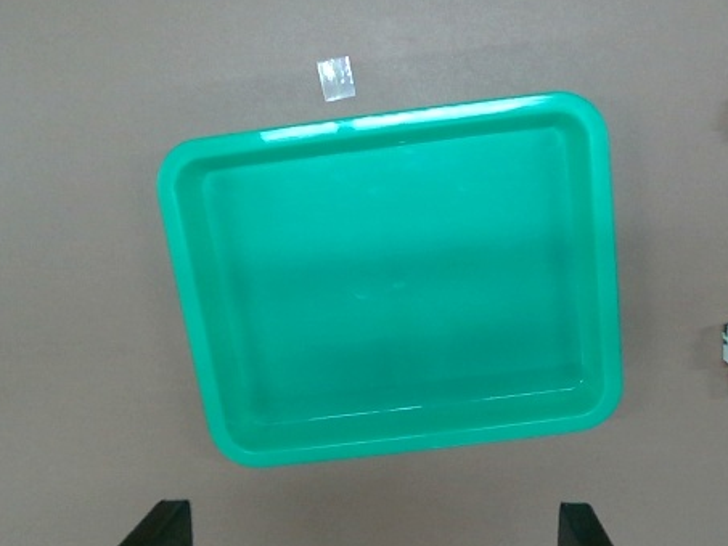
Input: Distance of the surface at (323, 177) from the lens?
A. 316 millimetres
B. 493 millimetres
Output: B. 493 millimetres
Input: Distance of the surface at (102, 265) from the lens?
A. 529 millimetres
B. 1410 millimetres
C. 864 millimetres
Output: A. 529 millimetres
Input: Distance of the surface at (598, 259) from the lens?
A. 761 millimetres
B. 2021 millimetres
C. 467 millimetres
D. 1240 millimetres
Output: C. 467 millimetres
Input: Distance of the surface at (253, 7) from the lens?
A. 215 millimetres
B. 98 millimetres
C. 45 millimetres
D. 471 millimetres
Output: D. 471 millimetres
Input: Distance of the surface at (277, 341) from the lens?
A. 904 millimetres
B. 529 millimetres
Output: B. 529 millimetres
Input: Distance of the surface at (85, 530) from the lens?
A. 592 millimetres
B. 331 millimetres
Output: A. 592 millimetres
